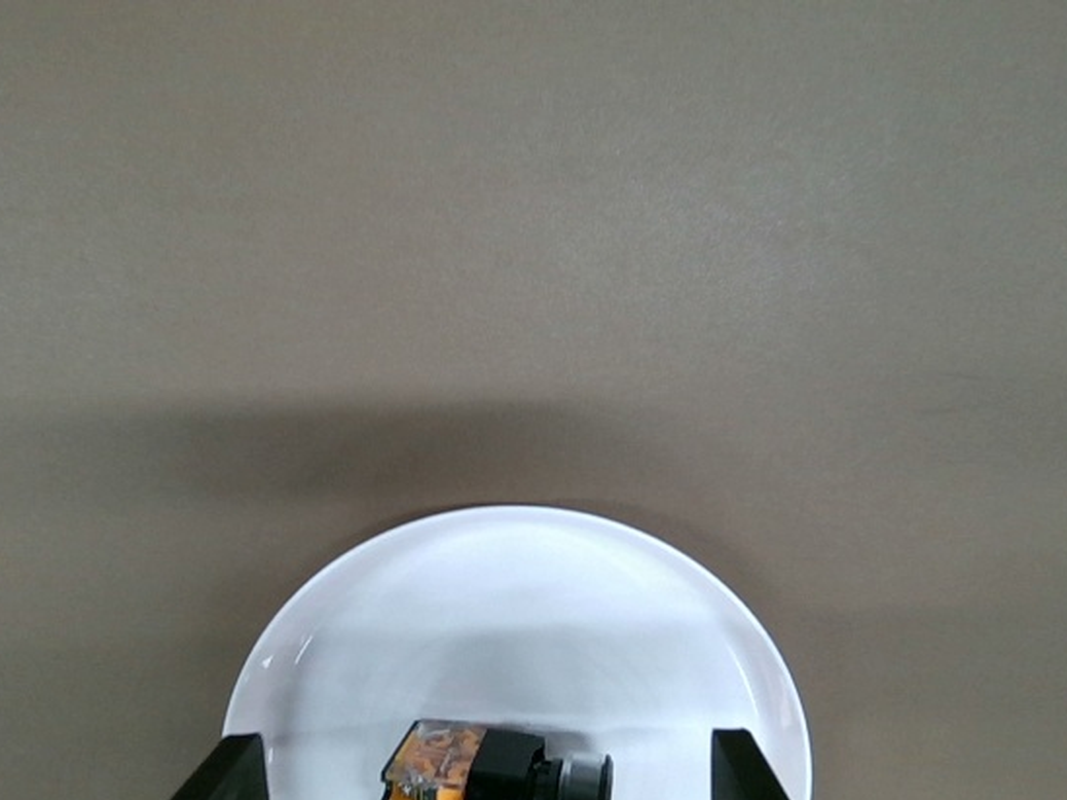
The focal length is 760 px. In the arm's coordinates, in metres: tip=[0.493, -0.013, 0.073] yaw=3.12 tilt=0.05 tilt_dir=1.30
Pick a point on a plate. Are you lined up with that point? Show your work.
Plate: at (557, 623)
Where the gripper would land: (504, 619)
Error right in the picture ≈ 0.017 m
Error up in the picture ≈ -0.002 m
Picture right, in the arm's axes = (cos(yaw), sin(yaw)) = (cos(3.12), sin(3.12)) = (-1.000, 0.022)
Picture up, in the arm's axes = (-sin(yaw), cos(yaw)) = (-0.022, -1.000)
Move = error right × picture right + error up × picture up = 0.017 × (-1.000, 0.022) + (-0.002) × (-0.022, -1.000) = (-0.017, 0.002) m
Target = tip + move = (0.493, -0.013) + (-0.017, 0.002) = (0.476, -0.011) m
Distance to move = √((-0.017)² + 0.002²) = 0.017 m
Lined up (within 0.02 m)? 0.017 < 0.02, so yes
